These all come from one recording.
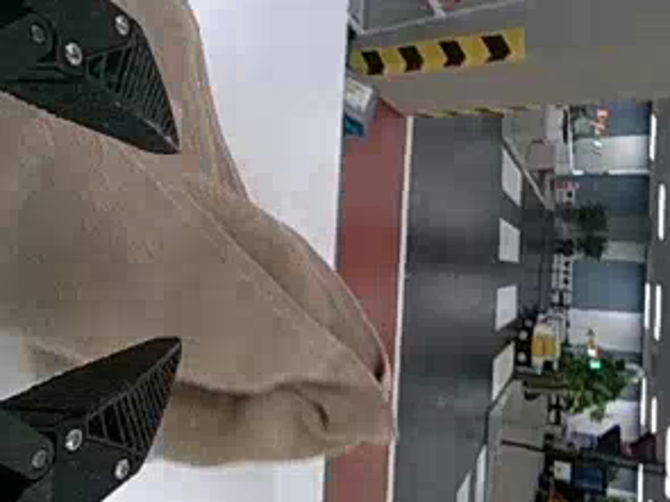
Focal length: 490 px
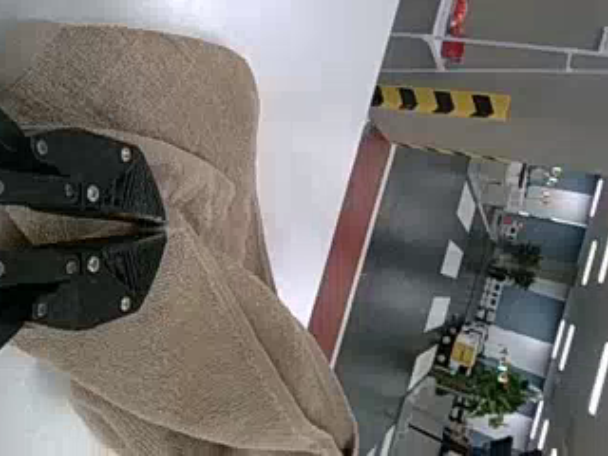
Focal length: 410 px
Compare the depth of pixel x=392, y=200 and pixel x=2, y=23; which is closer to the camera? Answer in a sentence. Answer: Pixel x=2, y=23 is closer to the camera.
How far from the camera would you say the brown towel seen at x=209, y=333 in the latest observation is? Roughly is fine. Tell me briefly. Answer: Maybe 0.2 m.
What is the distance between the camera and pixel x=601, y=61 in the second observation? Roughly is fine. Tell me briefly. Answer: Looks like 1.7 m.
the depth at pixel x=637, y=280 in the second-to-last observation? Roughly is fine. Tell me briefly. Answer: Around 11.9 m.
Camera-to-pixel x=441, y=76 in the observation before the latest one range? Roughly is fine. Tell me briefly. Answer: 2.3 m, roughly.
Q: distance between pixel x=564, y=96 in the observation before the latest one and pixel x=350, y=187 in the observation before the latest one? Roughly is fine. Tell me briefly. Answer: 1.2 m or so.
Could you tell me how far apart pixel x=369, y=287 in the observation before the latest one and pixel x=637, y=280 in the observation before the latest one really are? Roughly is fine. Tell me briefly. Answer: Close to 11.6 m.
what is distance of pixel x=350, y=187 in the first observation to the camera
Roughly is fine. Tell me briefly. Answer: Around 2.7 m.
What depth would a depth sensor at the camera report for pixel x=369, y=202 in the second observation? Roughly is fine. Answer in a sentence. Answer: The camera is 3.0 m from pixel x=369, y=202 in the second observation.
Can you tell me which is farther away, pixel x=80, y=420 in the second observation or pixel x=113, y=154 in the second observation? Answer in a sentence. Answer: Pixel x=80, y=420 in the second observation is farther.
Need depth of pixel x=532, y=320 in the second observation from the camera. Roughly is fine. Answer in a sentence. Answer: Pixel x=532, y=320 in the second observation sits about 9.5 m away.
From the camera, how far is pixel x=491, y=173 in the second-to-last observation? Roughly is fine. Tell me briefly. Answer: Roughly 5.8 m from the viewpoint.
